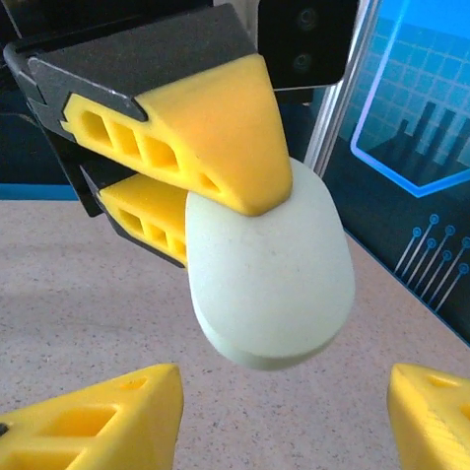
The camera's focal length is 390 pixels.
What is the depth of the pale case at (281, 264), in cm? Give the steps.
Real size: about 4.0 cm
Edge pixels: (191, 296), (346, 243)
Size in the image = sqrt((346 - 191)^2 + (296 - 243)^2) = 164 px
Depth = focal length * real size / size in the image = 390 * 4.0 / 164 = 9.5 cm
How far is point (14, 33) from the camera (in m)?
0.11
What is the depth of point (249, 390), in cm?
42.5
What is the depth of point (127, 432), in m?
0.06
